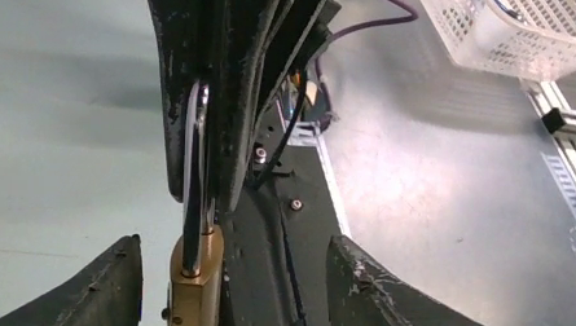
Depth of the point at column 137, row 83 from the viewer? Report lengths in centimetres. 50.2 centimetres
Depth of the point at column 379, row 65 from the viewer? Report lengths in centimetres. 69.3 centimetres
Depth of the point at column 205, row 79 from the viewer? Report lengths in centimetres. 12.2 centimetres
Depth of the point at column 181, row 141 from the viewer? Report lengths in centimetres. 12.8 centimetres
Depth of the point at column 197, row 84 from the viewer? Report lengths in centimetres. 12.2 centimetres
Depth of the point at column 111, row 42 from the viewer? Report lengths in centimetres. 51.8 centimetres
